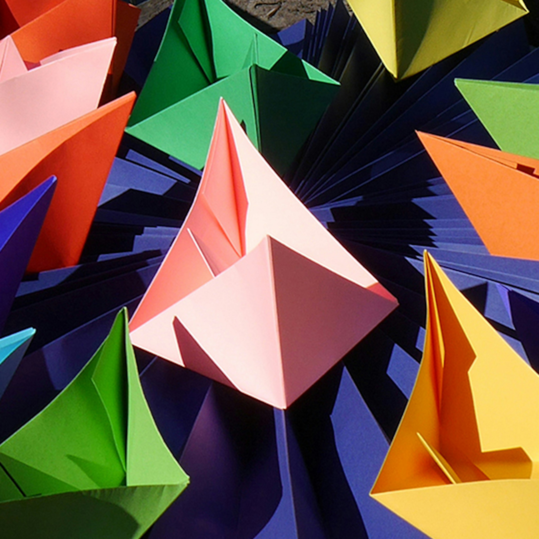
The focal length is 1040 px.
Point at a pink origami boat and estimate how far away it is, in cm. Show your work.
Location: (255, 283)
Endpoints: (220, 104), (296, 397)
Apparent size = √((296 − 220)² + (397 − 104)²) = 303 px
Actual size ≈ 16.0 cm
Depth = focal length × actual size / apparent size = 1040 × 16.0 / 303 = 54.9 cm
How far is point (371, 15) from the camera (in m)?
0.69
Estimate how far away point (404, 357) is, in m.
0.57
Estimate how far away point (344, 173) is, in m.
0.72
